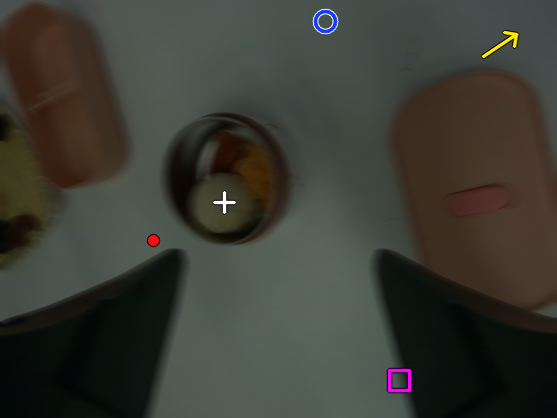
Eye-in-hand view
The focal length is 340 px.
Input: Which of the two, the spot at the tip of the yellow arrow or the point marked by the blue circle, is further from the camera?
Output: It's the point marked by the blue circle.
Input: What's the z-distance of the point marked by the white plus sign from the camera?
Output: It's about 0.288 m away.
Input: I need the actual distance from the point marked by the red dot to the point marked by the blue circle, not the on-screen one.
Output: Just about 0.293 m.
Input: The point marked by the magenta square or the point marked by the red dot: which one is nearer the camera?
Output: Looks like the point marked by the magenta square.
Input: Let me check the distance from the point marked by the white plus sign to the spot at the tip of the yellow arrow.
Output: Looks like 0.247 m.
